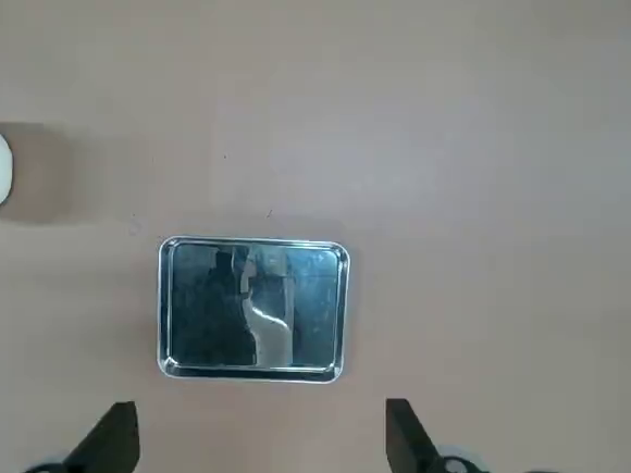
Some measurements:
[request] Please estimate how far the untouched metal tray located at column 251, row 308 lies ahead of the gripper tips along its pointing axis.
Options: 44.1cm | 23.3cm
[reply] 44.1cm
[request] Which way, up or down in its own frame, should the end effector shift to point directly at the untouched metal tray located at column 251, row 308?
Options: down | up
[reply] down
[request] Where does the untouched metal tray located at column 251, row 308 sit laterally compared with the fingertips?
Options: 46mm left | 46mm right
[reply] 46mm left
